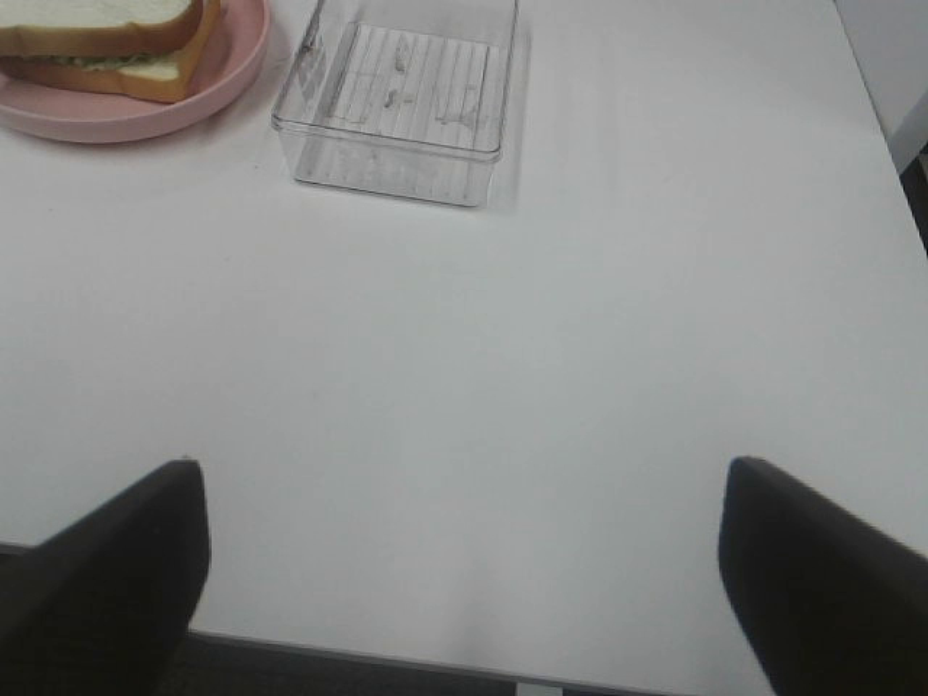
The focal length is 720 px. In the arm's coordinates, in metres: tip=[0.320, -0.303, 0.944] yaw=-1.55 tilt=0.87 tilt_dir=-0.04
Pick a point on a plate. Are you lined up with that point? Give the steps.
Plate: at (47, 112)
Where the gripper would land, going straight down: (418, 641)
Offset right in the image: about -0.233 m
Offset up in the image: about 0.300 m
Image right, in the arm's axes = (cos(yaw), sin(yaw)) = (cos(-1.55), sin(-1.55)) = (0.021, -1.000)
Image up, in the arm's axes = (-sin(yaw), cos(yaw)) = (1.000, 0.021)
Move = offset right * image right + offset up * image up = -0.233 * (0.021, -1.000) + 0.300 * (1.000, 0.021) = (0.295, 0.239) m
New position = tip + move = (0.320, -0.303) + (0.295, 0.239) = (0.615, -0.064) m
Length of the move = sqrt(0.295^2 + 0.239^2) = 0.380 m
Lined up (within 0.02 m)? 0.380 >= 0.02, so no
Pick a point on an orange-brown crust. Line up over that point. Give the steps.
Orange-brown crust: at (126, 39)
Where the gripper would land, going straight down: (418, 641)
Offset right in the image: about -0.186 m
Offset up in the image: about 0.339 m
Image right, in the arm's axes = (cos(yaw), sin(yaw)) = (cos(-1.55), sin(-1.55)) = (0.021, -1.000)
Image up, in the arm's axes = (-sin(yaw), cos(yaw)) = (1.000, 0.021)
Move = offset right * image right + offset up * image up = -0.186 * (0.021, -1.000) + 0.339 * (1.000, 0.021) = (0.335, 0.193) m
New position = tip + move = (0.320, -0.303) + (0.335, 0.193) = (0.655, -0.110) m
Length of the move = sqrt(0.335^2 + 0.193^2) = 0.387 m
Lined up before moving (within 0.02 m)? 0.387 >= 0.02, so no
